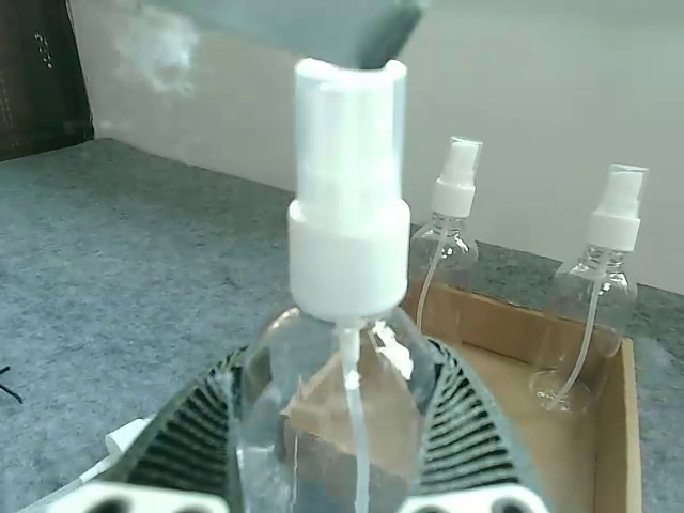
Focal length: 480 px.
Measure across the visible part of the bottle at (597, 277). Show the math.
Actual size ≈ 14.8 cm
Edge pixels: (564, 410), (625, 165)
Apparent size = √((625 − 564)² + (410 − 165)²) = 252 px
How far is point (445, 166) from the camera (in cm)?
26.5
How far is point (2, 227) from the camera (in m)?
0.463
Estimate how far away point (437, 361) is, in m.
0.105
